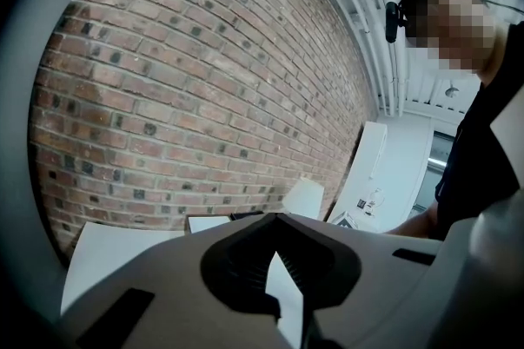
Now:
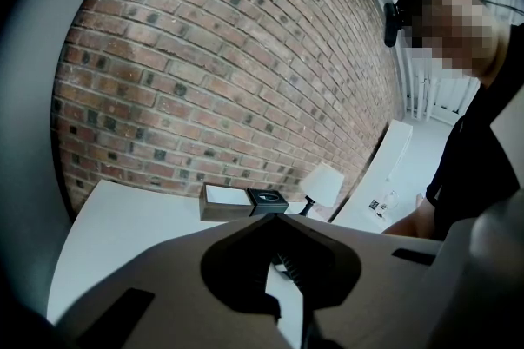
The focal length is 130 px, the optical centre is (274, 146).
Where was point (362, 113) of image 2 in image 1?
[335, 121]
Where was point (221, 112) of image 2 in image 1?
[193, 146]
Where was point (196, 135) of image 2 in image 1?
[172, 171]
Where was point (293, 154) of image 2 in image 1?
[271, 173]
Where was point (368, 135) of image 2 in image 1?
[344, 141]
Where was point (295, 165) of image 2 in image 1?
[275, 183]
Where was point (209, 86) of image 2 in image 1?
[178, 122]
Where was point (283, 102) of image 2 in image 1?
[255, 126]
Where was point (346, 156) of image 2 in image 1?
[325, 165]
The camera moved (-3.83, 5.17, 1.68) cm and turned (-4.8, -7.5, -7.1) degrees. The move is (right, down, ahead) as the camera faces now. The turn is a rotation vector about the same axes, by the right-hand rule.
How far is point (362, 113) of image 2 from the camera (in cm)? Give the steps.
Match in image 1: (335, 121)
Lens distortion: too large to triangulate
Depth by eye ≈ 93.9 cm
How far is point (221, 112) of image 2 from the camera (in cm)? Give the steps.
Match in image 1: (193, 146)
Lens distortion: too large to triangulate
Depth by eye ≈ 44.1 cm
